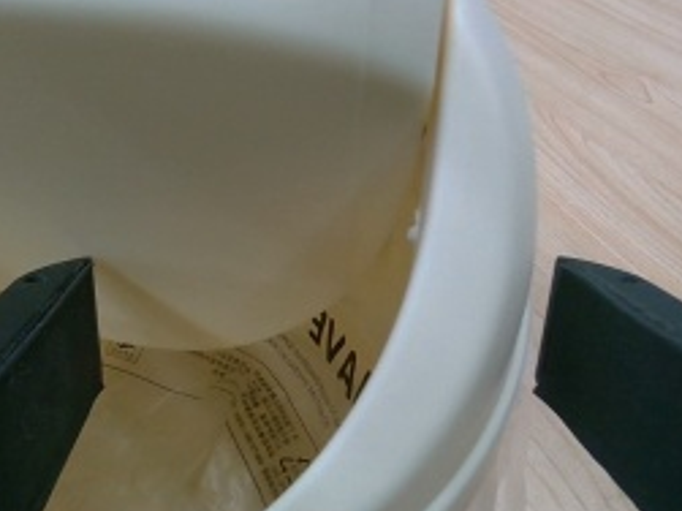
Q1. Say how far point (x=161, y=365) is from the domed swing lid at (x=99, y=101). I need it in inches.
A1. 6.0 in

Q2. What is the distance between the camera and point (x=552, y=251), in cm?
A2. 27.1 cm

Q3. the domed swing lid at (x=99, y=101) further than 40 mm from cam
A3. yes

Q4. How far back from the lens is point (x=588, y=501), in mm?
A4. 208 mm

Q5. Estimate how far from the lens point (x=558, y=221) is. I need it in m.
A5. 0.281 m

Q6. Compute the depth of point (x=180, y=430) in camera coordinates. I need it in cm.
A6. 21.5 cm

